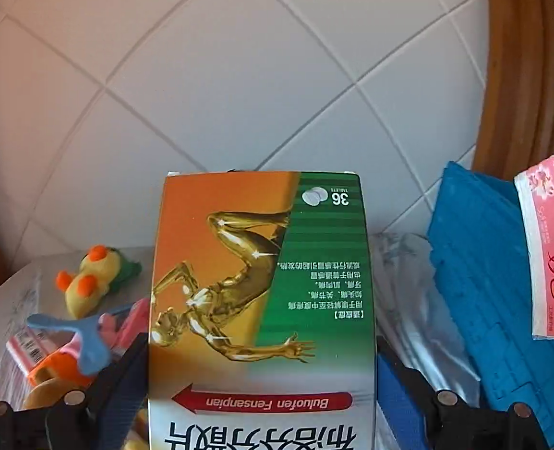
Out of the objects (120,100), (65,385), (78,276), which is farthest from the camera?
(120,100)

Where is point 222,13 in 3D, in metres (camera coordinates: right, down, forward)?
(-0.110, -0.479, 0.530)

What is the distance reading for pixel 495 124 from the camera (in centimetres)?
67.0

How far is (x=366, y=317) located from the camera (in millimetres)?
101

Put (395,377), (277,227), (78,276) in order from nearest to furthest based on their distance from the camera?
(395,377)
(277,227)
(78,276)

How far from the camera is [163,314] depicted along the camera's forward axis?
10.1 centimetres

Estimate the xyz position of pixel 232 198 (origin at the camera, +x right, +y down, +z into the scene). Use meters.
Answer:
(-0.018, -0.011, 0.123)

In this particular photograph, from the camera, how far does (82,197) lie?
635 millimetres

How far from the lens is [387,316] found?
0.55m

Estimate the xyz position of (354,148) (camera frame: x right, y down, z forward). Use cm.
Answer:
(20.6, -20.5, 74.9)

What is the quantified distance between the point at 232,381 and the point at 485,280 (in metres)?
0.49

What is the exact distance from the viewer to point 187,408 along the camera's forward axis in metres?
0.09

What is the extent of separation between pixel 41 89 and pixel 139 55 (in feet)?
0.85

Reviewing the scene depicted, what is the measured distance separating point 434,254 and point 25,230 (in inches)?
42.49

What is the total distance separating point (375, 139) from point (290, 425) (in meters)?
0.78

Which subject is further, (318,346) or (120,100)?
(120,100)

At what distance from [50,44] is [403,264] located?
105.0 cm

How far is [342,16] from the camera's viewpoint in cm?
58.0

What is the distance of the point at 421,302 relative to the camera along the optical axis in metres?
0.60

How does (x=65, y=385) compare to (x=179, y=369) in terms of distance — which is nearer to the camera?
(x=179, y=369)

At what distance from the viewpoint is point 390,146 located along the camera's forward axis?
76.7 cm

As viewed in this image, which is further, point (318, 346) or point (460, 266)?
point (460, 266)

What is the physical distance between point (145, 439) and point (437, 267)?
26.35 inches
